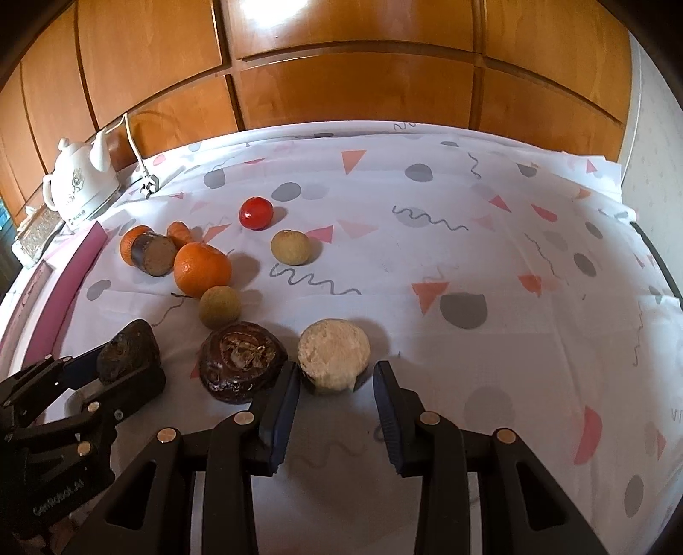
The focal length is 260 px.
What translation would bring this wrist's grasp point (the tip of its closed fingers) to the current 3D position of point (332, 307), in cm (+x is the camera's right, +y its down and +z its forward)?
(-0.3, -3.1, 2.5)

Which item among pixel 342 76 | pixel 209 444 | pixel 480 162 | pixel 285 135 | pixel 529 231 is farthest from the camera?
pixel 285 135

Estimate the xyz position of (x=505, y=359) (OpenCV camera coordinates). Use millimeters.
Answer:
(94, 34, 120)

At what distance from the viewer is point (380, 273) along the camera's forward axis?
0.554ft

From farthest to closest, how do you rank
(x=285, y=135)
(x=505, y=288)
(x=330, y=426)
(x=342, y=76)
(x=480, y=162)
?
(x=285, y=135), (x=342, y=76), (x=480, y=162), (x=505, y=288), (x=330, y=426)

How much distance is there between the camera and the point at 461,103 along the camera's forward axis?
288 mm

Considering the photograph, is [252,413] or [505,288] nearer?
[252,413]

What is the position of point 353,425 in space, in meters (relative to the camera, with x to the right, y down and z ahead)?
(0.008, 0.058, 0.109)

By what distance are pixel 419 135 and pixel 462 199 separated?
173mm

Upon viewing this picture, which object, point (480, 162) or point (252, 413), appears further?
point (480, 162)

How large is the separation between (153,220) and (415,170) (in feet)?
0.979

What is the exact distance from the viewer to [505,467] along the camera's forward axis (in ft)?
0.161

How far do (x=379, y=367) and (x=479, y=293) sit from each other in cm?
9.1

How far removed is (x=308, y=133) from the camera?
34.7cm

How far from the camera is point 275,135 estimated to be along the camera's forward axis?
1.148 ft

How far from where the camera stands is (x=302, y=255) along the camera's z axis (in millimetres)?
173

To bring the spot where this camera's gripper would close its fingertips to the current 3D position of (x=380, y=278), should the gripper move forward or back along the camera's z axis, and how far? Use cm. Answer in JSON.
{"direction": "forward", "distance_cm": 3.7}

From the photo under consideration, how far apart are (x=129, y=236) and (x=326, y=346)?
0.204 m

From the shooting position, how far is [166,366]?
132 millimetres

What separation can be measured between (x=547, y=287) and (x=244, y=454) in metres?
0.209

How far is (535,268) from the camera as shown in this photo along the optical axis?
0.161m

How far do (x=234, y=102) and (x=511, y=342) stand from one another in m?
0.490

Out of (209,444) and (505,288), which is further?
(505,288)

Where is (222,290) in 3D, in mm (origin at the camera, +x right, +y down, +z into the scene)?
(-66, -4, 143)

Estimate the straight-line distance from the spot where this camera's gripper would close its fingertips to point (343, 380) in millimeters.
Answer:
25

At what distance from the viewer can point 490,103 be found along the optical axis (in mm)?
273

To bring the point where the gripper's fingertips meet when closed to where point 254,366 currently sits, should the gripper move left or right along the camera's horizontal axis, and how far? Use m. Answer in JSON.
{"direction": "left", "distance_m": 0.038}
